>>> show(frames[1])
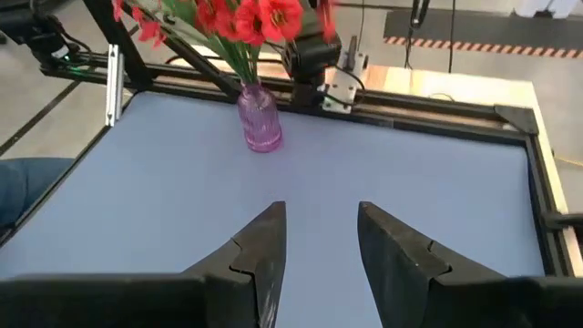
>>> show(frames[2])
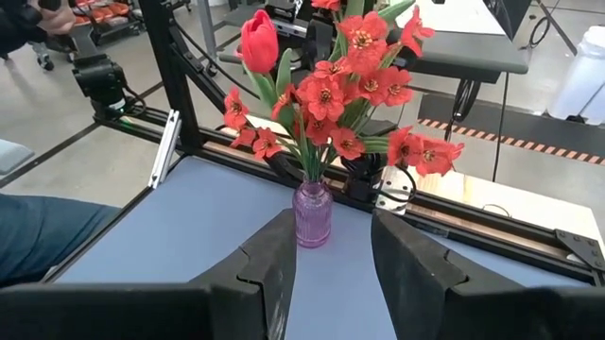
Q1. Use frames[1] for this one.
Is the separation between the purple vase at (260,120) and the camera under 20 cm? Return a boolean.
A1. false

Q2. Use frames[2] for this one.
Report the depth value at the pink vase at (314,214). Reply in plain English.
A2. 44.0 cm or so.

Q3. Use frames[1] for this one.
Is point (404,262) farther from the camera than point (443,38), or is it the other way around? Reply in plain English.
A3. Point (443,38) is more distant.

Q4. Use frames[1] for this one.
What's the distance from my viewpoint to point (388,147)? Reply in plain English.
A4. 49.3 cm, roughly.

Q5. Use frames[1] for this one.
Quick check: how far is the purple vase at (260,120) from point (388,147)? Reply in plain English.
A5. 21.8 cm

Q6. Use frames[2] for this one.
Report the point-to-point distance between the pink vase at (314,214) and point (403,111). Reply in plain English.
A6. About 218.2 cm.

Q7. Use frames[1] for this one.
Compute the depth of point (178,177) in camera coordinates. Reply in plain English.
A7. 48.9 cm.

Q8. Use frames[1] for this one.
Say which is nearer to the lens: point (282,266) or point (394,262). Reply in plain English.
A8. Looks like point (394,262).

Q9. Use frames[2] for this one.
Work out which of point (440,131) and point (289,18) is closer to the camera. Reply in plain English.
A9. Point (289,18) is the nearer one.

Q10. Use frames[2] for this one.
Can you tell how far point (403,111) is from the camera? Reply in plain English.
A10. Point (403,111) sits about 241.6 cm away.

